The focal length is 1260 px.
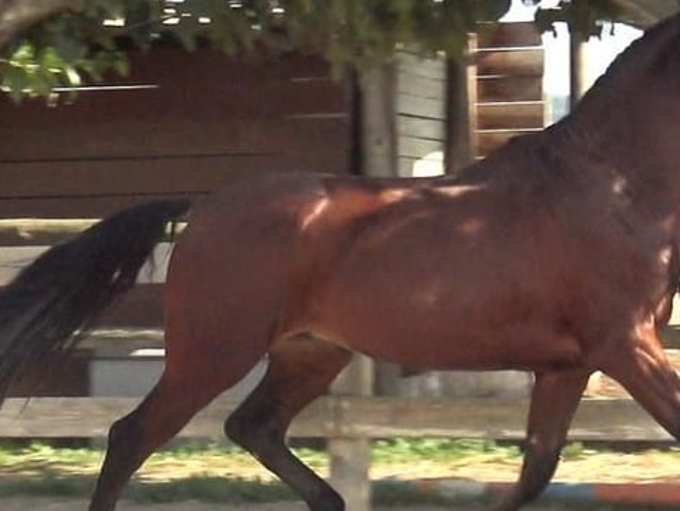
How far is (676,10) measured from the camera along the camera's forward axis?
5.21 meters

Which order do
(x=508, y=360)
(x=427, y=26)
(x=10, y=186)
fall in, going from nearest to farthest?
(x=508, y=360), (x=427, y=26), (x=10, y=186)

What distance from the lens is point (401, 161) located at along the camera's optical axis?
792cm

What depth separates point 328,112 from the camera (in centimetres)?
764

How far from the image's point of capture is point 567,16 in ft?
18.5

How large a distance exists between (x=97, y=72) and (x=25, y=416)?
237cm

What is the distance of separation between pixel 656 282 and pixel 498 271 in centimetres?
56

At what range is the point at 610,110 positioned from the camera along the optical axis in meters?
4.65

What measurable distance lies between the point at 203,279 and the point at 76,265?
544 millimetres

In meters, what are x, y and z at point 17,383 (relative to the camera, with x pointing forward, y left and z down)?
(4.81, 1.21, 0.48)

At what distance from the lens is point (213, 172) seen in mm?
7802

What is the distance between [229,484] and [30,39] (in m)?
2.36

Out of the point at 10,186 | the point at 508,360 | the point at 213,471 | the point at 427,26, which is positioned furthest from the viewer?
the point at 10,186

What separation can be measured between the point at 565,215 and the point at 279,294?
108 cm

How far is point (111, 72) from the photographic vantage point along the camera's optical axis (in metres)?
7.93

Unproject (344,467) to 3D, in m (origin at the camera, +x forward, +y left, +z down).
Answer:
(5.17, -0.02, 0.87)

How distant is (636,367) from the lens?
4.35 meters

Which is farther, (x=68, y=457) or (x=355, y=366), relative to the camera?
(x=68, y=457)

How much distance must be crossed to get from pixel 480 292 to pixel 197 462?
2914mm

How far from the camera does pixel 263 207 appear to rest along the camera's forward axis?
15.4 ft

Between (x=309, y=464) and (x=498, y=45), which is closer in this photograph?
(x=309, y=464)

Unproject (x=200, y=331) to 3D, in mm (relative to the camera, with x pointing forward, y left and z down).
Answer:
(4627, 507, 278)
